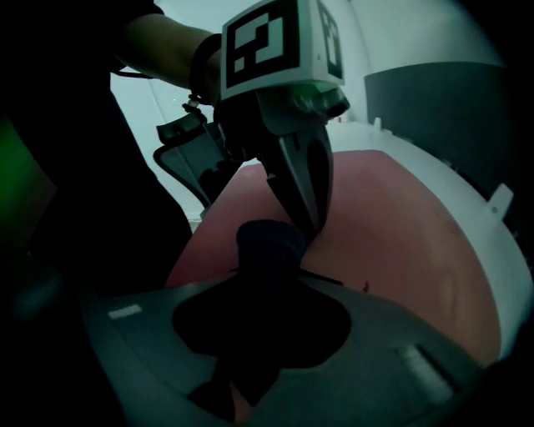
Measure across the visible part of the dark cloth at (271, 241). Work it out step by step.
Physical size ≈ 4.8 cm
Edges: (271, 219), (271, 279)
Size in the image = 279 - 219 = 60 px
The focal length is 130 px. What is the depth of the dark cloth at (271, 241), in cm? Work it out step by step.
Depth = focal length × physical size / size in the image = 130 × 4.8 / 60 = 10.4 cm
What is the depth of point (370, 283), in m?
0.07
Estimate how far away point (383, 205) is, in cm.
12.1
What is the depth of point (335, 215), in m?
0.14
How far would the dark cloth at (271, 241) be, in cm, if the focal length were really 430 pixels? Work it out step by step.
Depth = focal length × physical size / size in the image = 430 × 4.8 / 60 = 34.4 cm
